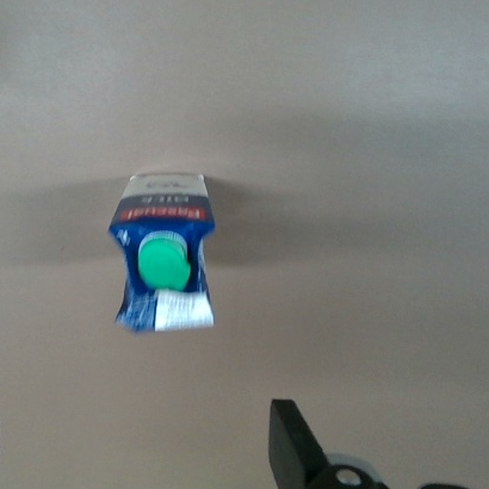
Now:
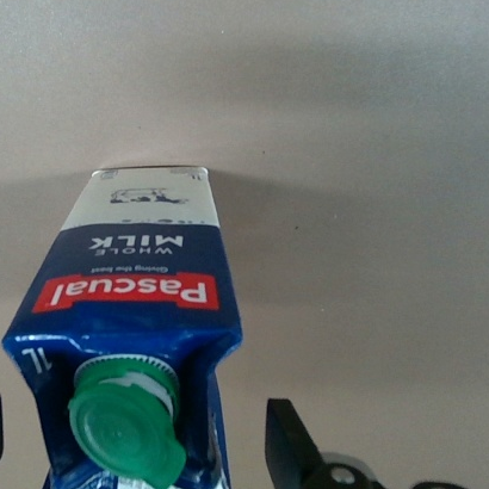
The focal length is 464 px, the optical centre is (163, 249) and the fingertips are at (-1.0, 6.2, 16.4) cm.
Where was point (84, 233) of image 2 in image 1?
[136, 197]
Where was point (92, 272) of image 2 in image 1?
[145, 207]
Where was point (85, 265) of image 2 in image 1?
[141, 206]
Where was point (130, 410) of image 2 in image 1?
[166, 253]
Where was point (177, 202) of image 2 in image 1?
[184, 187]
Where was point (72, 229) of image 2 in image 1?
[128, 197]
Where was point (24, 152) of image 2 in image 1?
[88, 164]
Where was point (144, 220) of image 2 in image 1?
[167, 192]
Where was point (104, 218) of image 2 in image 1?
[145, 192]
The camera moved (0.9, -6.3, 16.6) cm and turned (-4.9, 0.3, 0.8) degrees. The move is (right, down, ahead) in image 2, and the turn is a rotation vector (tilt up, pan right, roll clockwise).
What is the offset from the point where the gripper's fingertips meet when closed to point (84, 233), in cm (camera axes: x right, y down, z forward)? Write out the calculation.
Same point in image 1: (136, 197)
Lens distortion: small
With the camera's turn undone = (136, 197) rotated by (4.9, -0.3, -0.8) degrees = (132, 157)
Parallax in y = 157 − 233 = -76 px
Pixels from centre = 157 − 249 = -92 px
Depth = (focal length × move down − pixels from centre × move ahead) / parallax = (464 × (-6.3) − (-92) × 16.6) / (-76) = (-2923.2 − (-1527.2)) / (-76) = -1396 / (-76) = 18.4 cm
Right of the camera = (x − centre x) × depth / focal length = (84 − 163) × 18.4 / 464 = -3.1 cm
Down from the camera = (y − centre y) × depth / focal length = (233 − 249) × 18.4 / 464 = -0.6 cm
From the fingertips = (right, down, depth) − fingertips = (-3.1, -0.6, 18.4) − (-1.0, 6.2, 16.4) = (-2.1, -6.8, 2.0) cm
Would the fingertips close on that exact spot? no
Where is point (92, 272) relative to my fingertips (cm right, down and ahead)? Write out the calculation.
Same point in image 1: (145, 207)
Lens distortion: small
With the camera's turn undone = (145, 207) rotated by (4.9, -0.3, -0.8) degrees = (141, 167)
Parallax in y = 167 − 272 = -105 px
Pixels from centre = 167 − 249 = -82 px
Depth = (focal length × move down − pixels from centre × move ahead) / parallax = (464 × (-6.3) − (-82) × 16.6) / (-105) = (-2923.2 − (-1361.2)) / (-105) = -1562 / (-105) = 14.9 cm
Right of the camera = (x − centre x) × depth / focal length = (92 − 163) × 14.9 / 464 = -2.3 cm
Down from the camera = (y − centre y) × depth / focal length = (272 − 249) × 14.9 / 464 = 0.7 cm
From the fingertips = (right, down, depth) − fingertips = (-2.3, 0.7, 14.9) − (-1.0, 6.2, 16.4) = (-1.3, -5.5, -1.5) cm
Would the fingertips close on that exact spot? no
